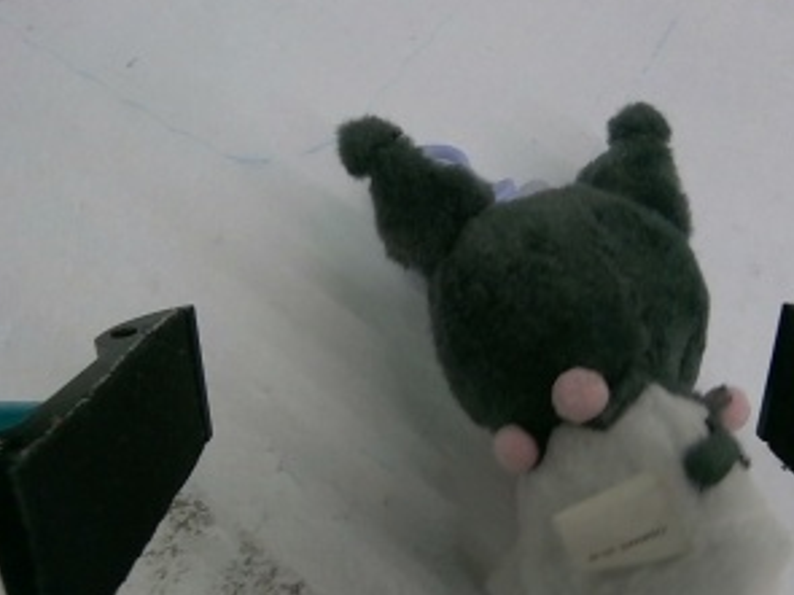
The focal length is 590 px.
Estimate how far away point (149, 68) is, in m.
0.193
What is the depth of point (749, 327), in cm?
17.5
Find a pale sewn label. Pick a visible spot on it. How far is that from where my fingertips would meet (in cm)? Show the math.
Where the fingertips would meet: pixel (465, 337), depth ≈ 11.2 cm
Pale sewn label: pixel (623, 518), depth ≈ 10.2 cm
Ahead = object depth − fingertip depth = 10.2 − 11.2 = -1.0 cm
Right of the fingertips ≈ 2.7 cm
Down from the fingertips ≈ 3.1 cm
Total distance = √(ahead² + right² + down²) = √((-1.0)² + 2.7² + 3.1²) = 4.2 cm
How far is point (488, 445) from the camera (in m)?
0.154
